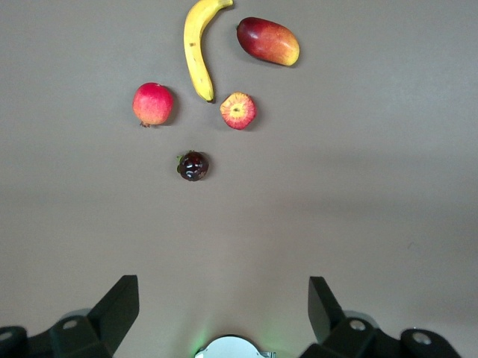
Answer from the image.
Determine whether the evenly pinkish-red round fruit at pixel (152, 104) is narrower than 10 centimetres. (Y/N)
Y

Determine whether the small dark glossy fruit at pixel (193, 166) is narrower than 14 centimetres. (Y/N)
Y

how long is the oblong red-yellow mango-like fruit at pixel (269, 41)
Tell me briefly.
11.8 centimetres.

